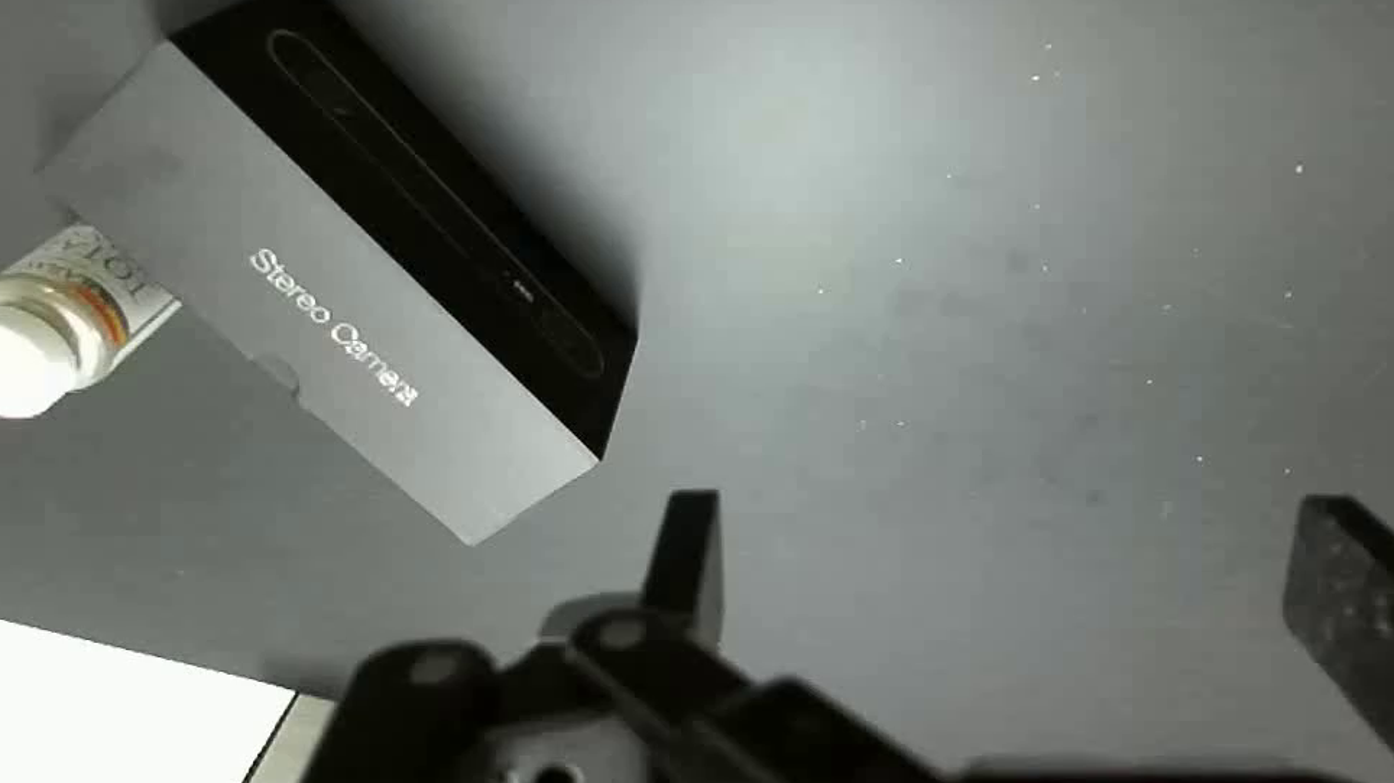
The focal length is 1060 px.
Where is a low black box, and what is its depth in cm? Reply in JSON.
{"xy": [346, 279], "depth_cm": 37.3}
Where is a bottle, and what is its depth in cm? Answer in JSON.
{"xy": [73, 293], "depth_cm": 40.3}
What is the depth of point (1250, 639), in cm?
60.6
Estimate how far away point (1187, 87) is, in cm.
42.8
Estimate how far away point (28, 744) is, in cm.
67.9
